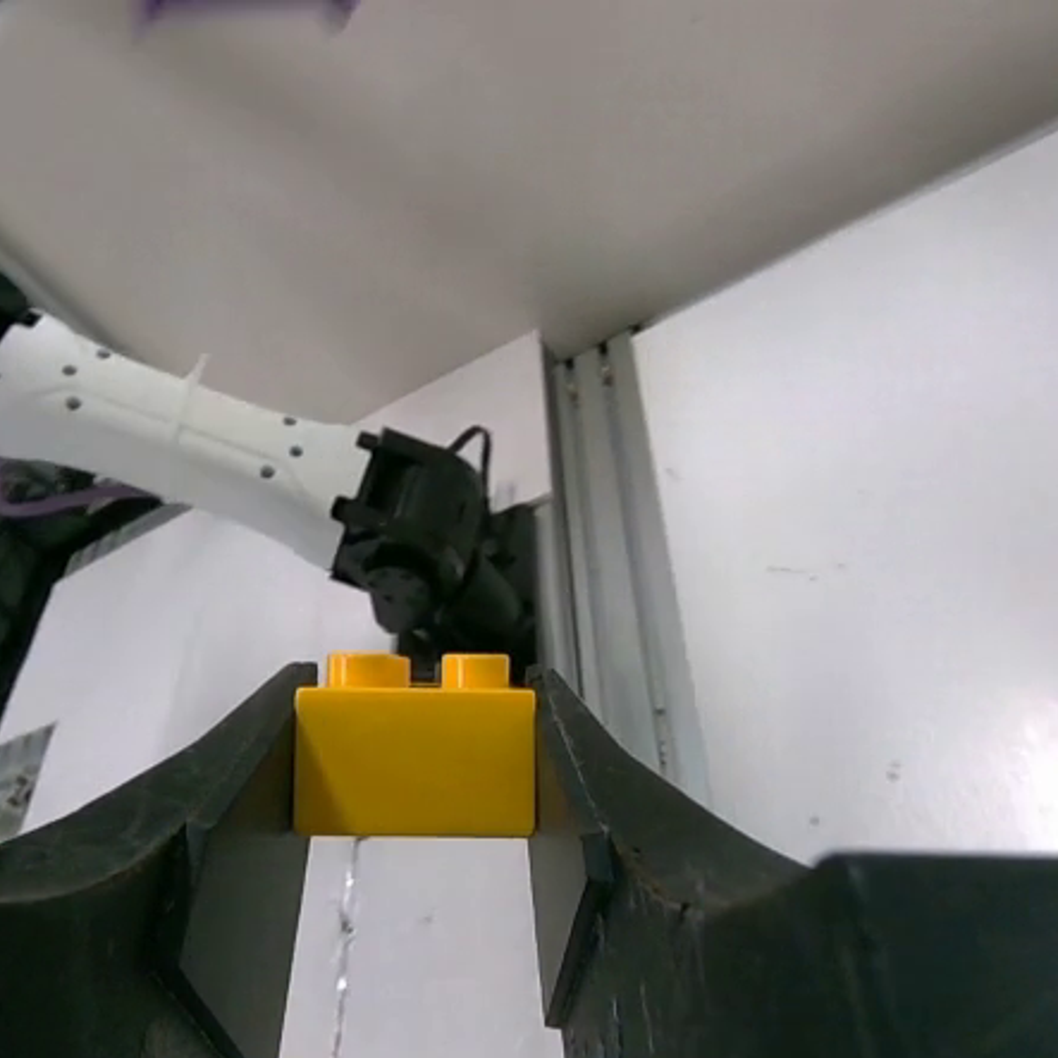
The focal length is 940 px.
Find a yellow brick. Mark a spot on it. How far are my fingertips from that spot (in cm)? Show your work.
Where the fingertips would meet: pixel (420, 687), depth ~ 14.9 cm
Yellow brick: pixel (397, 758), depth ~ 12.1 cm
Ahead = object depth - fingertip depth = 12.1 - 14.9 = -2.8 cm
Right of the fingertips ~ -0.2 cm
Down from the fingertips ~ 0.6 cm
Straight-line distance = sqrt(ahead**2 + right**2 + down**2) = sqrt((-2.8)**2 + (-0.2)**2 + 0.6**2) = 2.9 cm
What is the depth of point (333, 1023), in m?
0.49
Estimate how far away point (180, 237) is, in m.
0.70
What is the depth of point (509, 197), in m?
0.68
